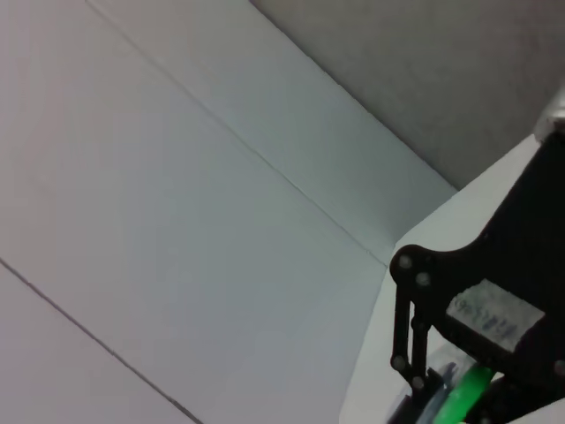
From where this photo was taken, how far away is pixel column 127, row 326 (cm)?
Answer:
Around 49.2 cm.
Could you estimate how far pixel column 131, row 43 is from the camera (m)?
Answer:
Maybe 0.707 m.
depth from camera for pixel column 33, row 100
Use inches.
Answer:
It's about 22.3 in away.
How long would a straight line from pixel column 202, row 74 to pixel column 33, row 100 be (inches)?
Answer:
Straight line: 10.1 in.
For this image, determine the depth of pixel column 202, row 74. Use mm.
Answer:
Looks like 760 mm.
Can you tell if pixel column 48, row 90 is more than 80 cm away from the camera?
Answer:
No
